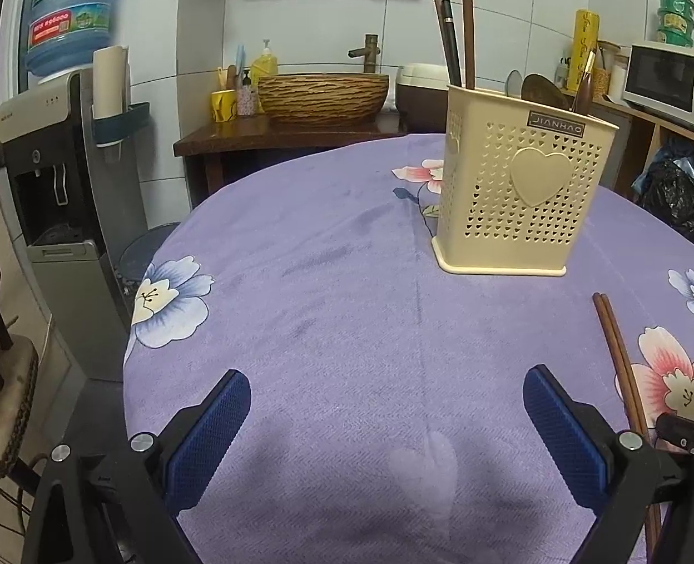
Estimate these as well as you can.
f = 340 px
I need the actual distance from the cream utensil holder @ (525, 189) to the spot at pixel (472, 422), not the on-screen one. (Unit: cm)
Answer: around 17.8 cm
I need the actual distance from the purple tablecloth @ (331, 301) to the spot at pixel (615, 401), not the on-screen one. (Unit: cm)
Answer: around 21.7 cm
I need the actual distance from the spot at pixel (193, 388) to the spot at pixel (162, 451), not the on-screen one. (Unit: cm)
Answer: around 12.7 cm
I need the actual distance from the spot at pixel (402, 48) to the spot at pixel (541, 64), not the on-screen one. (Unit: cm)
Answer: around 59.2 cm
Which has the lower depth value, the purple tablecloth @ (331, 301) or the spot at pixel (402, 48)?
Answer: the purple tablecloth @ (331, 301)
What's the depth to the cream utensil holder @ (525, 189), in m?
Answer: around 0.232 m
